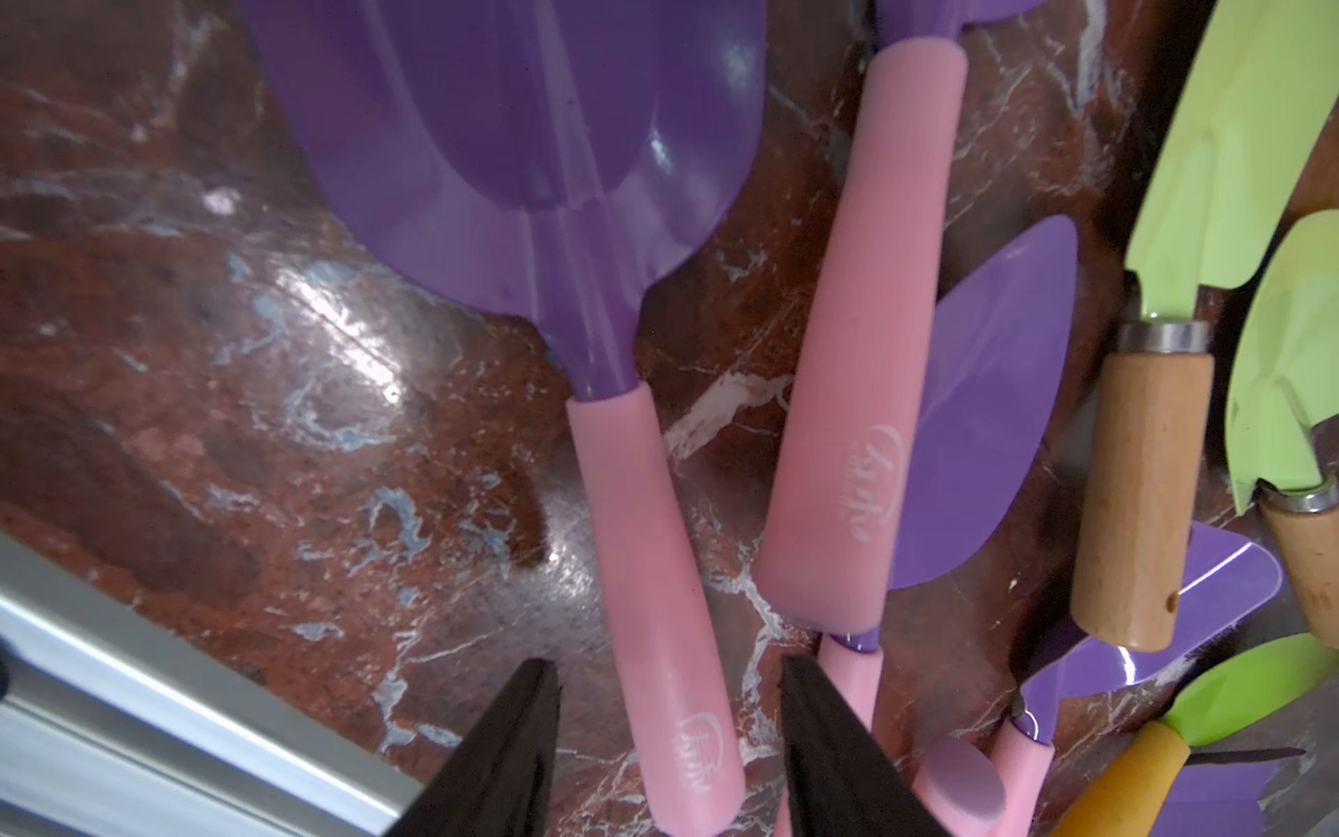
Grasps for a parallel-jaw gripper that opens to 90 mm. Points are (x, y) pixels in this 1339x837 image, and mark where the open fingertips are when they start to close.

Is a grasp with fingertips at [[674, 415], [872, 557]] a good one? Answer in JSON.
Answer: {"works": true}

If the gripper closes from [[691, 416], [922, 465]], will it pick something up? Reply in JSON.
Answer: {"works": true}

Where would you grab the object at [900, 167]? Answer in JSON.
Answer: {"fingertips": [[750, 338], [927, 384]]}

